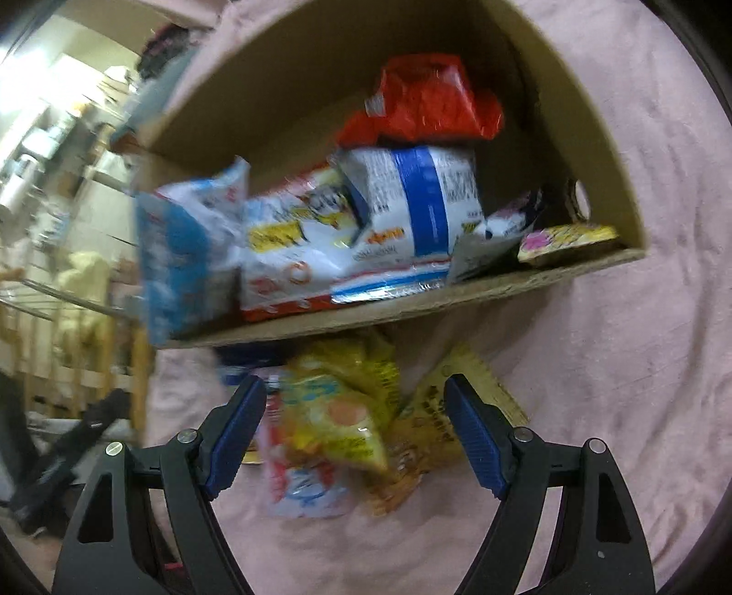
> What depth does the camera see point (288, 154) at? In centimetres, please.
~22 centimetres.
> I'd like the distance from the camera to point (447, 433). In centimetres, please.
~13 centimetres.
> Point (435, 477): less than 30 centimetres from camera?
Yes.
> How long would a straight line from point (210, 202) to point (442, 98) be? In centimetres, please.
~15 centimetres.
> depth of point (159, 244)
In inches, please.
~5 inches.
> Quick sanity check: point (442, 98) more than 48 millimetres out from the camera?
Yes.
